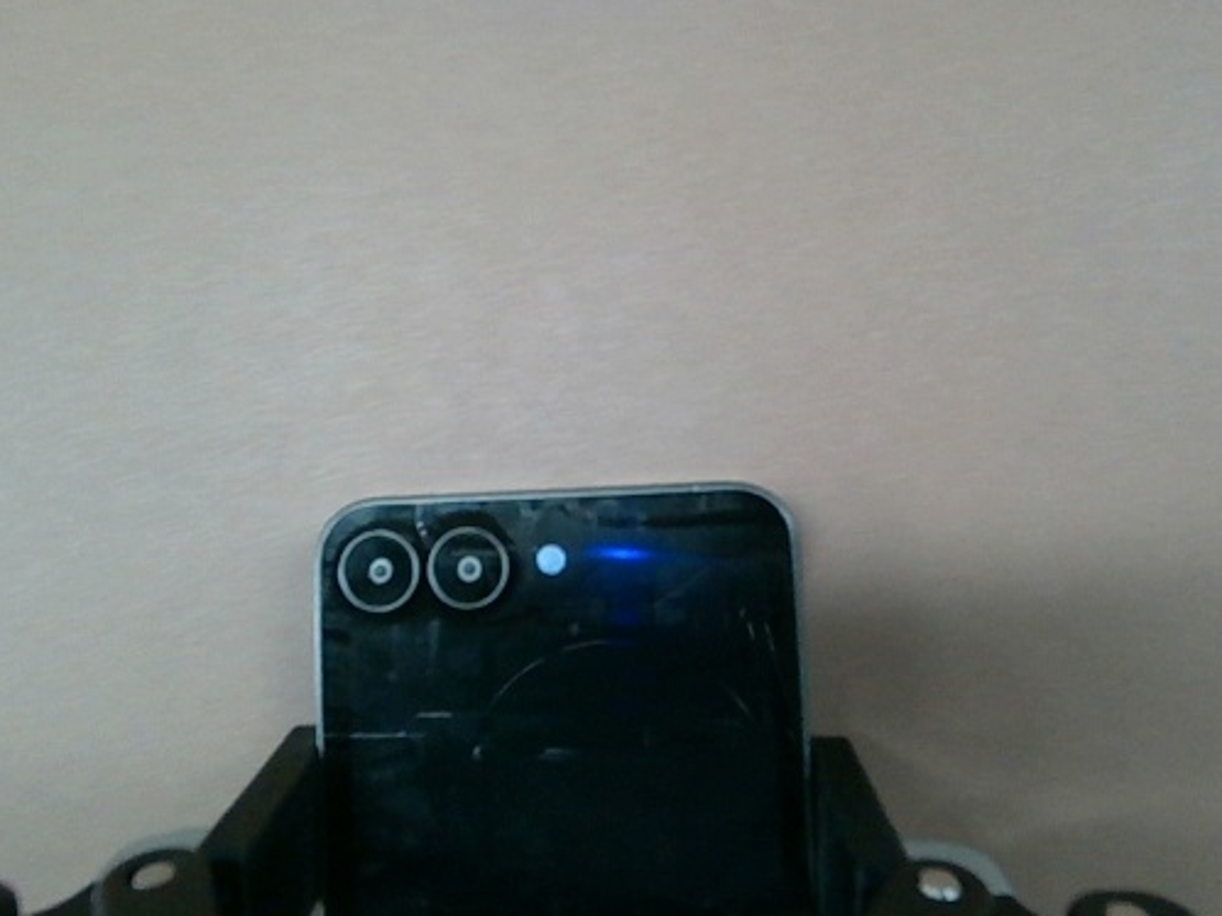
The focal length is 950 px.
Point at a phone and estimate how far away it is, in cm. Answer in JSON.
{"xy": [564, 709], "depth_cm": 14.3}
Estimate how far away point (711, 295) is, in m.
0.157
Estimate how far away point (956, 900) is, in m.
0.106
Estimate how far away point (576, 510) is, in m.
0.146
